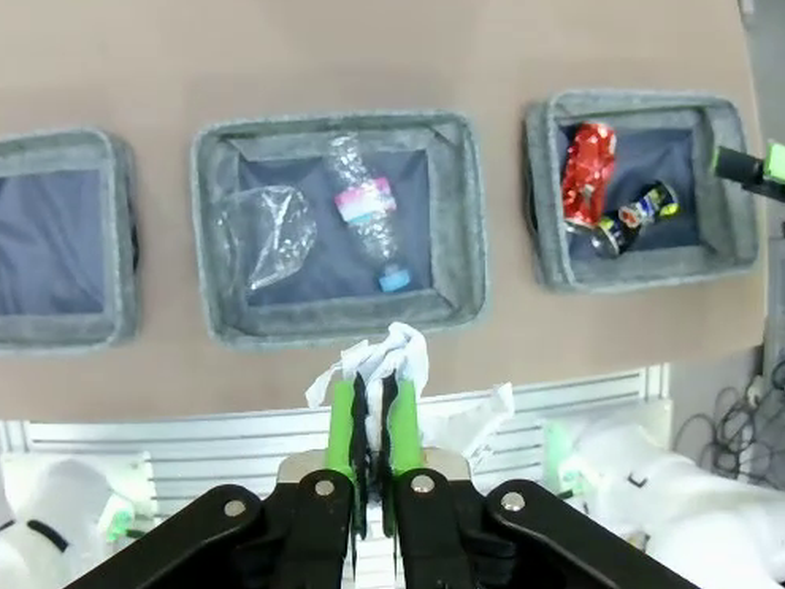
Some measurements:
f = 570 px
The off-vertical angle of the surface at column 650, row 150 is 88 degrees.
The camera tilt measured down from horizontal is 79 degrees.
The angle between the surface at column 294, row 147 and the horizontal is 26 degrees.
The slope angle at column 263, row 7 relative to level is 0 degrees.
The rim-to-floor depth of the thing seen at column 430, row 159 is 75 mm.
